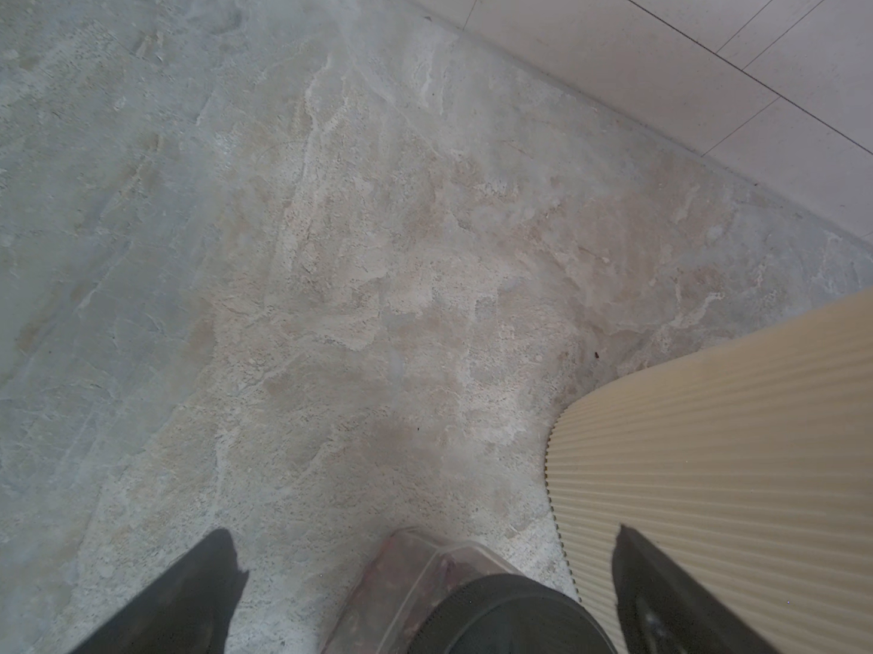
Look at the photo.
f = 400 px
Input: How much space is there between your fingertips and the black-lidded jar located at (510,617)? (Unit: millimeters)
Output: roughly 55 millimetres
